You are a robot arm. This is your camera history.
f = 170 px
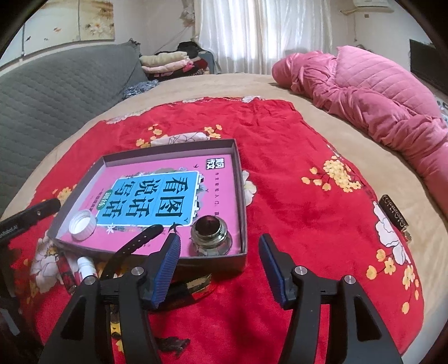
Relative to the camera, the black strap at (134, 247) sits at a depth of 13.5 cm.
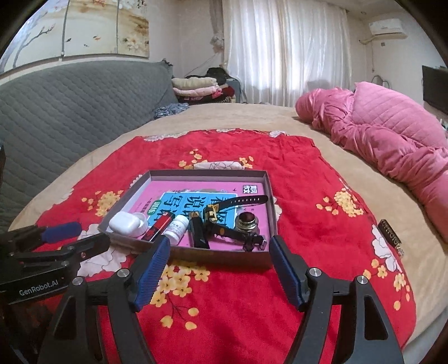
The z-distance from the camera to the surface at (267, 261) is 21.6 cm.
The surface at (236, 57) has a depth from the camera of 209.0 cm.
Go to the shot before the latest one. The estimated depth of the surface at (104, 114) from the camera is 74.9 cm.
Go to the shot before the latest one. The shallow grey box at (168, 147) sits 31.7 cm from the camera.
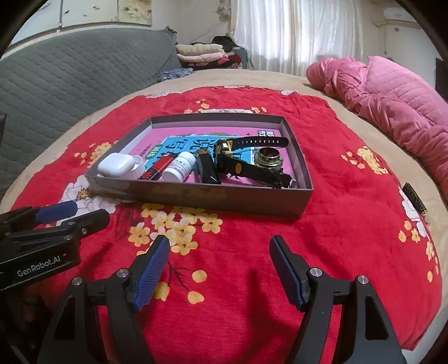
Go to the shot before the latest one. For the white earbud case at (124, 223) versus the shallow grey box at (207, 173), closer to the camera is the white earbud case.
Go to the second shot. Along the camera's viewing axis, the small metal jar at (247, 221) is 25.0 cm out.
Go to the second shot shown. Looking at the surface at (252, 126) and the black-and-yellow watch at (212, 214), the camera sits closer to the black-and-yellow watch at (212, 214).
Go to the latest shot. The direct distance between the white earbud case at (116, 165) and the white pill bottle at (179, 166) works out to 8.7 cm.
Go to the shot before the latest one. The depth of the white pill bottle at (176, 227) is 25.8 cm.
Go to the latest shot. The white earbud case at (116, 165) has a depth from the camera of 19.5 cm.
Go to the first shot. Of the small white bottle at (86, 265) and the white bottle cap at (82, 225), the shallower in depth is the small white bottle.
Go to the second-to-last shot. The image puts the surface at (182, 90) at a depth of 168.9 cm.
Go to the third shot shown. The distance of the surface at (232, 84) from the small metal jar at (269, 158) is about 74.0 cm.
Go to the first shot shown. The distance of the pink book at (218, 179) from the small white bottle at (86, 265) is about 23.1 cm.
